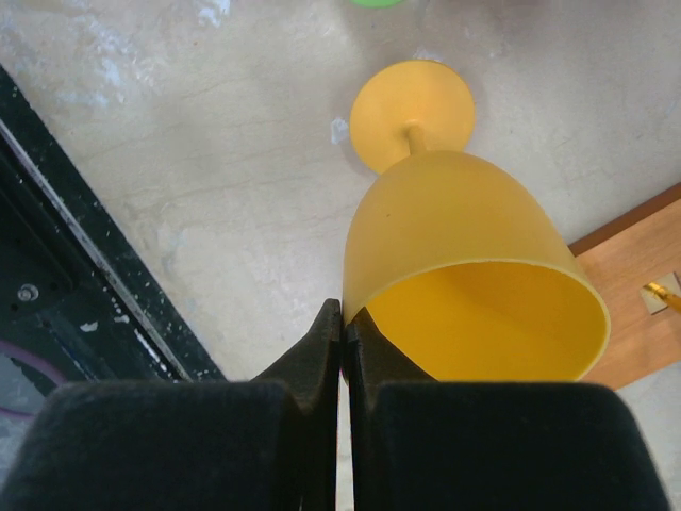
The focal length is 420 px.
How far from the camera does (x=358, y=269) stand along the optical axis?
5.04 inches

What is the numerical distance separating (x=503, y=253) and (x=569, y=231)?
8.96 inches

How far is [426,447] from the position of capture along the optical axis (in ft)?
0.103

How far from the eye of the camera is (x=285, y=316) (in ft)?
1.084

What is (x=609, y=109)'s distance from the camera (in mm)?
268

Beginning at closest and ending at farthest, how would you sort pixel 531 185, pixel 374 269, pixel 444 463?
pixel 444 463, pixel 374 269, pixel 531 185

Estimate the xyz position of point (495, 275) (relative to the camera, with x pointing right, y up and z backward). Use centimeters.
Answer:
(6.2, -0.6, -17.6)

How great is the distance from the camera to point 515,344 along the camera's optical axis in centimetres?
15.8

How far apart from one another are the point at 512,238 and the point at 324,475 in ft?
0.252

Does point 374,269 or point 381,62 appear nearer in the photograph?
point 374,269

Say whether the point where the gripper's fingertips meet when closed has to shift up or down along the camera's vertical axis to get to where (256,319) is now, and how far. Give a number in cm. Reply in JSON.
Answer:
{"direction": "down", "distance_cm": 3.1}

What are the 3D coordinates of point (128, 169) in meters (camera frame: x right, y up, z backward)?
(-0.155, 0.064, -0.292)

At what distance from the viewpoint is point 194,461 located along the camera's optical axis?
0.031 meters

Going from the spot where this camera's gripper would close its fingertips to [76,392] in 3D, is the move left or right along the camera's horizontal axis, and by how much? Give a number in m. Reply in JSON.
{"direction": "left", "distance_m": 0.022}

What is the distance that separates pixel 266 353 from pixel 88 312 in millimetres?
145

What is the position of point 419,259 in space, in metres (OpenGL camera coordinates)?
(0.019, 0.001, -0.110)

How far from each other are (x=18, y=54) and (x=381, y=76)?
23.8 centimetres

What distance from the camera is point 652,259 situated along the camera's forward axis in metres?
0.283

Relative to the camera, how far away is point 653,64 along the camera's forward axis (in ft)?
0.846

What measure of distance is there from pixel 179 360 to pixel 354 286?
0.286m

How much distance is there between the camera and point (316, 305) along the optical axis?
0.326 metres

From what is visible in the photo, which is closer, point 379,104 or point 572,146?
point 379,104

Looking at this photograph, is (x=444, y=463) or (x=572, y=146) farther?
(x=572, y=146)

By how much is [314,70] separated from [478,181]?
6.87 inches

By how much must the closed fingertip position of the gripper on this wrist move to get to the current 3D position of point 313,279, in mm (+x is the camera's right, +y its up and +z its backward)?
(-25, 2, -168)

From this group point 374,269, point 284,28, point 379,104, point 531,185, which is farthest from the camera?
point 531,185

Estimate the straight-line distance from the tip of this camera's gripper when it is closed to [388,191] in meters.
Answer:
0.043
